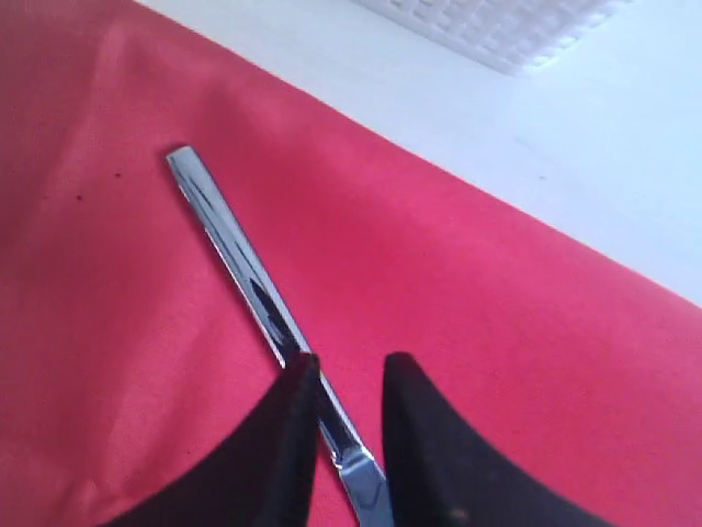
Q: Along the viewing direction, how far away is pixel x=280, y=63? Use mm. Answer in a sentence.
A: The camera is separated from pixel x=280, y=63 by 186 mm.
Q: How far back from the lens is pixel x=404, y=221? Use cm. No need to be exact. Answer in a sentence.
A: The camera sees pixel x=404, y=221 at a depth of 18 cm.
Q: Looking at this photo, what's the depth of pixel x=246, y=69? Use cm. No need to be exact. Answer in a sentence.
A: In camera coordinates, pixel x=246, y=69 has a depth of 17 cm.
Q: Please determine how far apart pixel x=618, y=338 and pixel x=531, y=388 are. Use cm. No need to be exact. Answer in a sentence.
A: The distance of pixel x=618, y=338 from pixel x=531, y=388 is about 3 cm.
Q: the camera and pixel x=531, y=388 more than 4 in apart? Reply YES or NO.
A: YES
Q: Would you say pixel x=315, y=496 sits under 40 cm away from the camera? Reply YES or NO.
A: YES
